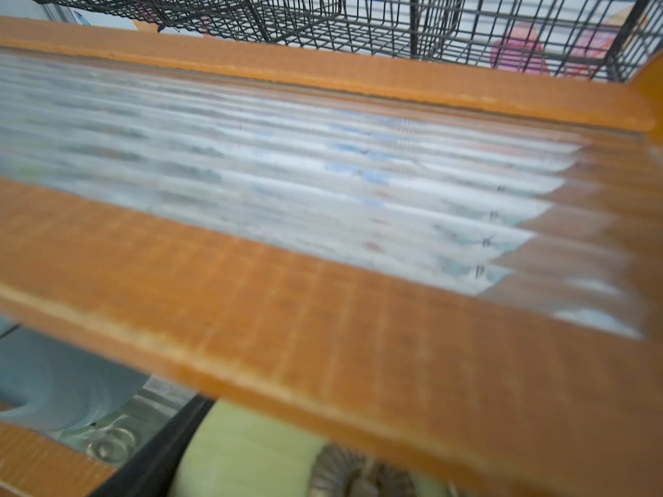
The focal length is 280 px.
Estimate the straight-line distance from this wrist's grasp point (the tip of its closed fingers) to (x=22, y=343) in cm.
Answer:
11.2

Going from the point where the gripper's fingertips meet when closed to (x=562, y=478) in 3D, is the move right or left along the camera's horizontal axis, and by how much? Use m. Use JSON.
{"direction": "right", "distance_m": 0.021}

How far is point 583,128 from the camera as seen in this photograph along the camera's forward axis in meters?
0.07

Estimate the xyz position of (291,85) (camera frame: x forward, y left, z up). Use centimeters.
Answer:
(9.1, 1.3, 5.0)

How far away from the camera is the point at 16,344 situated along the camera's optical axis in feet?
0.32

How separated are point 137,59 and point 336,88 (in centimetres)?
7.6

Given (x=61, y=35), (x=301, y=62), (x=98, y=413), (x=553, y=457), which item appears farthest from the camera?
(x=98, y=413)

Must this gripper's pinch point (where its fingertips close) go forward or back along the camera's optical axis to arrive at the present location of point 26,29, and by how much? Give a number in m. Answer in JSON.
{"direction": "forward", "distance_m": 0.022}

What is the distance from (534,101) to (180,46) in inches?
4.71

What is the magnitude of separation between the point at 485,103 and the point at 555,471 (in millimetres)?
80

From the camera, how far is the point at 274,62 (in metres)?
0.09

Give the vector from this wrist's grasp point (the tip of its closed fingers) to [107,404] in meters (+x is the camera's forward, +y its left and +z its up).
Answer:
(0.045, 0.114, -0.023)

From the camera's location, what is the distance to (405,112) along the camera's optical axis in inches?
3.12

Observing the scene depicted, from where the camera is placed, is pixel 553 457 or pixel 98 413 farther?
pixel 98 413

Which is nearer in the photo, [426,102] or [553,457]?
[553,457]

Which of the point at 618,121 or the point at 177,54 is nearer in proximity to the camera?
the point at 618,121

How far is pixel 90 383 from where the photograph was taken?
12.8cm

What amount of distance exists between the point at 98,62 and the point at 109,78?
0.02 m

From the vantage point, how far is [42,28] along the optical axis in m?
0.12

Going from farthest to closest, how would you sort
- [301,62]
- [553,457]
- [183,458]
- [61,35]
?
[61,35], [301,62], [183,458], [553,457]

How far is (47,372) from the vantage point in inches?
4.33

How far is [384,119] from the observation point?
0.08 m

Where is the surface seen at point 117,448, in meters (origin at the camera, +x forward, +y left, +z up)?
(0.180, 0.138, -0.120)

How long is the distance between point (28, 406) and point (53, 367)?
0.063ft

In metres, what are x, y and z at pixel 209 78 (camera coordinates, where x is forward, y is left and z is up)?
(0.094, 0.041, 0.054)

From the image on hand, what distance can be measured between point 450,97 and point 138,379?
19.0 centimetres

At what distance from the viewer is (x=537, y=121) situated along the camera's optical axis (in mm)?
76
